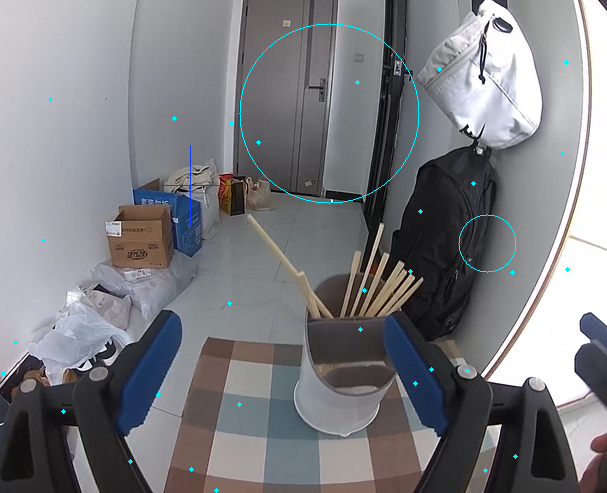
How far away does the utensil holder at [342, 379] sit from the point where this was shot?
The depth is 26.7 centimetres.

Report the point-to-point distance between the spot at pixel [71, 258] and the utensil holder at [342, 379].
105.6 centimetres or so.

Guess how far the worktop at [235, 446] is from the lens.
The depth is 26.0 centimetres.

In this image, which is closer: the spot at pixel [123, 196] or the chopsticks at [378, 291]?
The closer one is the chopsticks at [378, 291].

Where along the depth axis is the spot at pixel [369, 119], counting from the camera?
About 220.6 centimetres.

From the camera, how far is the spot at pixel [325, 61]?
It's 201.3 centimetres away.

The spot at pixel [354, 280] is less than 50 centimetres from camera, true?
Yep

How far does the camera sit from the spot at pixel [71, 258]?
It's roughly 78.9 centimetres from the lens.

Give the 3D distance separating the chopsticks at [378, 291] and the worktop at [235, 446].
I'd say 24.9 centimetres.

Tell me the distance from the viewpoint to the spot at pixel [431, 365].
It's about 7.3 centimetres away.

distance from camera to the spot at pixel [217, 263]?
About 138.2 centimetres.

